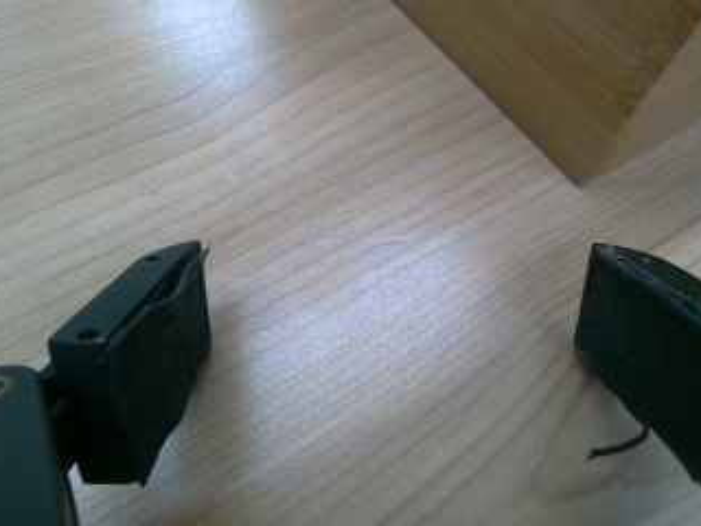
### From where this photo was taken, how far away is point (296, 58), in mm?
142

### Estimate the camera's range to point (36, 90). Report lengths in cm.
14

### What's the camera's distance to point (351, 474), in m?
0.09

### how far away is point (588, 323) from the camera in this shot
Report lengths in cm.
9

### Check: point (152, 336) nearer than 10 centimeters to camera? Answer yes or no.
yes

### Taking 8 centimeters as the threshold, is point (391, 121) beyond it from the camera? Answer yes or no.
yes

